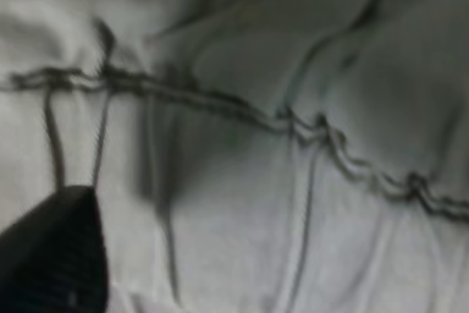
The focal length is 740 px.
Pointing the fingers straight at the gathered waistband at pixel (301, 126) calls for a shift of 1 cm left and 2 cm up.
